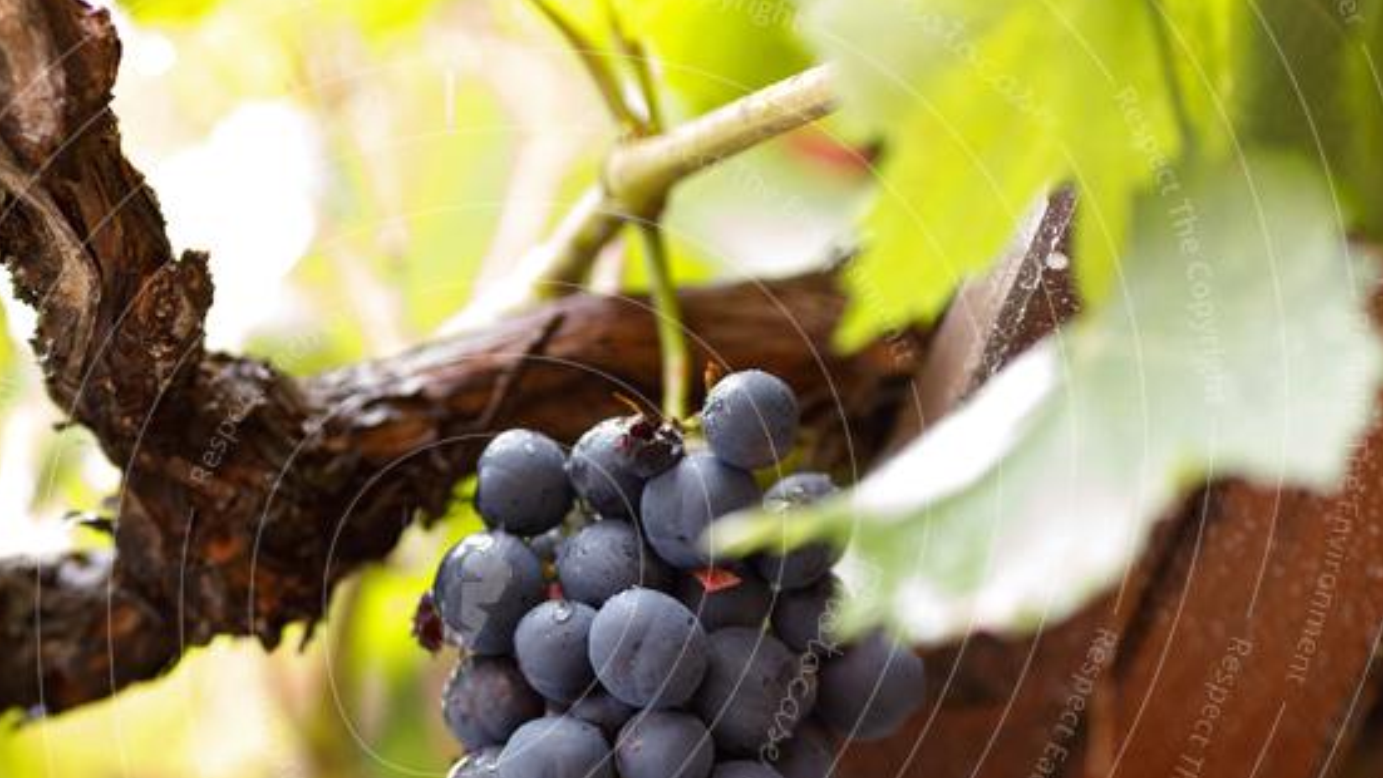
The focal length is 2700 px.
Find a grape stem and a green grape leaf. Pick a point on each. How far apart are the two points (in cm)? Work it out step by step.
Grape stem: pixel (653, 181), depth ≈ 42.6 cm
Green grape leaf: pixel (1123, 415), depth ≈ 30.9 cm
Difference in the image plane ≈ 6.6 cm
Depth difference = 42.6 − 30.9 = 11.7 cm
Distance = √(difference in the image plane² + depth difference²) = √(6.6² + 11.7²) = 13.4 cm
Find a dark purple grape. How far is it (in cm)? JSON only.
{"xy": [749, 691], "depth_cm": 36.1}
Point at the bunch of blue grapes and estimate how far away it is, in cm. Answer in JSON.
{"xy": [641, 683], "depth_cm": 35.4}
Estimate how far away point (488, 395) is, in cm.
42.5
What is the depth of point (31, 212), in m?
0.364
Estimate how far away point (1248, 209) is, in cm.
33.1
